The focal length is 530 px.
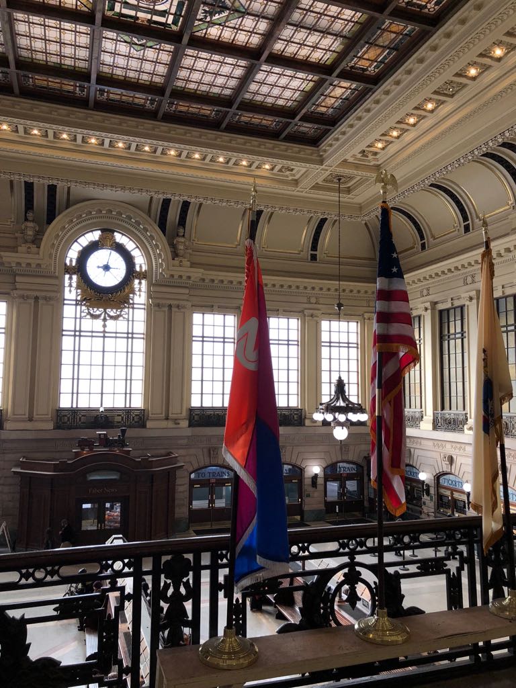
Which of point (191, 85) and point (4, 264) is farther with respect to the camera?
point (4, 264)

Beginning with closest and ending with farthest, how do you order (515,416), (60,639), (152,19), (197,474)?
(152,19)
(60,639)
(515,416)
(197,474)

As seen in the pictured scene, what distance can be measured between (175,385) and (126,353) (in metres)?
1.77

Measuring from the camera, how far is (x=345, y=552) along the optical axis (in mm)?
3189

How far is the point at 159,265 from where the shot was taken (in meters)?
16.0

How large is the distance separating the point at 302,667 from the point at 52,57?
8758 mm

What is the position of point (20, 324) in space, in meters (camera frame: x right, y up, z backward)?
(-6.56, 0.53, -14.65)

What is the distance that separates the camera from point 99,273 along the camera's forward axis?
15.7m

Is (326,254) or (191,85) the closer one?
(191,85)

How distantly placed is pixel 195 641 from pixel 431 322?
1458 cm

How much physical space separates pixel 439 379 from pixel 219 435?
6820mm

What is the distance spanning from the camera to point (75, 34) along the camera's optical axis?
296 inches

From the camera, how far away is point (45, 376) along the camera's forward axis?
582 inches

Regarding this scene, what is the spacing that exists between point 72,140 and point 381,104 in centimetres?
588

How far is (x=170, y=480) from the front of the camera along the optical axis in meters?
14.9

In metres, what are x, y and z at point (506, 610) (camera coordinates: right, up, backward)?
(1.54, -1.65, -3.29)

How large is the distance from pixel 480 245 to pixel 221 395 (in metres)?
8.70

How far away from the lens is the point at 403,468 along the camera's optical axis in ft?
11.9

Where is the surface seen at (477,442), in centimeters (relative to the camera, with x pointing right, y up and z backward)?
(168, -75, -405)

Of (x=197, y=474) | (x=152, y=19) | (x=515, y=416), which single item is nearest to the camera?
(x=152, y=19)

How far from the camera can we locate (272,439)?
10.6 feet

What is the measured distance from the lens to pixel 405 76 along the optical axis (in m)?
8.02

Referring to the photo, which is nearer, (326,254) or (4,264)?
(4,264)
